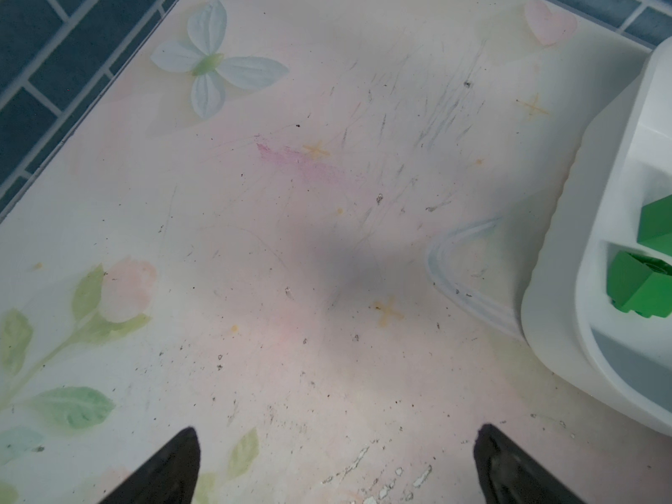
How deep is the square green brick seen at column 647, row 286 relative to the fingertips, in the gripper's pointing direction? 4.1 inches.
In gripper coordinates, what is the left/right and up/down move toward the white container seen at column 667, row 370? Right 9.7 inches, down 2.5 inches.
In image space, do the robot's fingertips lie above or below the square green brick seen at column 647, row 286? Below.
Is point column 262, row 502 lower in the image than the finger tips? Yes.
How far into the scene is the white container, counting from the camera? 8.1 inches.
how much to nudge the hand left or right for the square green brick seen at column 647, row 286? Right 8.4 inches.
